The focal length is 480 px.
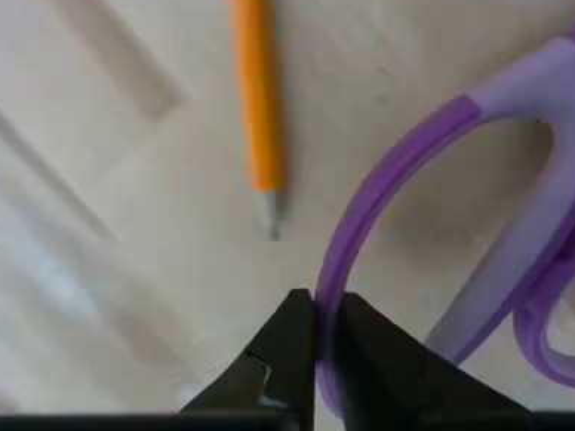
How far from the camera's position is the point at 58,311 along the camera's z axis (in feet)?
0.49

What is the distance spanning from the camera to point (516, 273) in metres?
0.10

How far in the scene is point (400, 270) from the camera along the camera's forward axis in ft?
0.41

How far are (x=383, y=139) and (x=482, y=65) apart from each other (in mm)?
26

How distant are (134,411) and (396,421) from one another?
130mm

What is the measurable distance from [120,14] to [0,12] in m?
0.03

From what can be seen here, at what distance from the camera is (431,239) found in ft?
0.40

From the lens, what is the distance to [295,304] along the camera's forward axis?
9.6 cm

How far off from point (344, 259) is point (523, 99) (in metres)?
0.04

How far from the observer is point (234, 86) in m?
0.12

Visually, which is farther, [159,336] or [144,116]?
[159,336]

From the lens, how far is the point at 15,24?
117mm

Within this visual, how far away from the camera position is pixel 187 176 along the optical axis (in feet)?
0.41

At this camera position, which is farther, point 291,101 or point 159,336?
point 159,336

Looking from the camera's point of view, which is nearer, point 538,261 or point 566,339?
point 538,261

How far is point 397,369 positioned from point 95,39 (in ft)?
0.33

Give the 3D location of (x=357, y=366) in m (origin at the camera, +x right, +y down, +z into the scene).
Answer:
(0.011, 0.025, 0.078)

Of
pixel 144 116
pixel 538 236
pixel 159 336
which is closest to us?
pixel 538 236

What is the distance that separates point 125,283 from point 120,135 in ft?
0.15

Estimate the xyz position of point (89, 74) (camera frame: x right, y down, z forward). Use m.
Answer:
(-0.049, -0.035, 0.119)

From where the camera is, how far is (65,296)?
0.14 meters

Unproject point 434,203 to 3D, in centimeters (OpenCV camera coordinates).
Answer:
(3.6, -0.3, 11.8)

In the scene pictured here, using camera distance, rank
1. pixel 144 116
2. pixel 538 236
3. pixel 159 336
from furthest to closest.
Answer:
pixel 159 336, pixel 144 116, pixel 538 236
